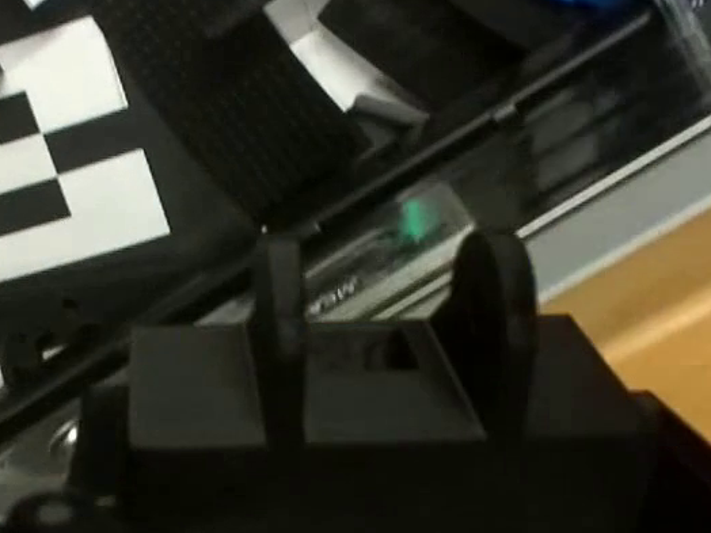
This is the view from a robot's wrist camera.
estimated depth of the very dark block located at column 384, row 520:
0.15 metres
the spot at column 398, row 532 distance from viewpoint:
0.15 metres
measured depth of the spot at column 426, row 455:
0.14 metres
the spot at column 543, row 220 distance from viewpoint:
0.32 metres
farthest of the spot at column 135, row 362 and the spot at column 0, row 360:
the spot at column 0, row 360
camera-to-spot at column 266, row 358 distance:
0.14 metres
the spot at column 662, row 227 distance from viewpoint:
0.28 metres
